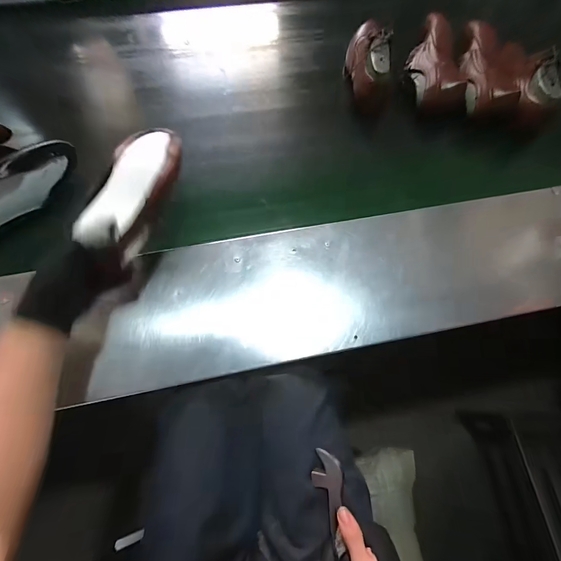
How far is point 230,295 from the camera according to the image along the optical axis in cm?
49.4

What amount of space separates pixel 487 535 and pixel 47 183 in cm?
150.8

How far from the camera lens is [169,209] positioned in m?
0.567

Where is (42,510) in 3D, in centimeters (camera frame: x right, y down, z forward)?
(-66.5, 64.2, 85.2)

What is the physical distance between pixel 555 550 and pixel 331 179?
1.057 m

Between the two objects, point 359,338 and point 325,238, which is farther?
point 325,238

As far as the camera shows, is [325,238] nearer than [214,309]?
No

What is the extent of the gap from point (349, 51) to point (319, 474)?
2.889 feet

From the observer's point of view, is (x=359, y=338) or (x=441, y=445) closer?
(x=359, y=338)

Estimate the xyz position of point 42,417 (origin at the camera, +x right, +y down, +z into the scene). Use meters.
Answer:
(-0.251, 0.145, 0.322)

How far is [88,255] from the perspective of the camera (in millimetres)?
365

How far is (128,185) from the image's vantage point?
0.415 m

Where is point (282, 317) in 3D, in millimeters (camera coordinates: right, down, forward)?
(2, 59, 490)

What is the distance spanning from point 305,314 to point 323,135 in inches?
16.25

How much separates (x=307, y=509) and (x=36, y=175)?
688mm

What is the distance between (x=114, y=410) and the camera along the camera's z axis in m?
1.001

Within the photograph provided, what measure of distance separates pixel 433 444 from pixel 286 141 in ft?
3.807

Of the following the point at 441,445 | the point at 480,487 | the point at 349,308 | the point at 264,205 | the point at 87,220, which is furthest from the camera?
the point at 441,445

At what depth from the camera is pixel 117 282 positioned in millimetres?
425

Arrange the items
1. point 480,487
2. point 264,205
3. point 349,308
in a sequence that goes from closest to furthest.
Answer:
1. point 349,308
2. point 264,205
3. point 480,487

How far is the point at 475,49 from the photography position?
685 mm

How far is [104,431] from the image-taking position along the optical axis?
977mm

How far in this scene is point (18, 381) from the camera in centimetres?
30.8
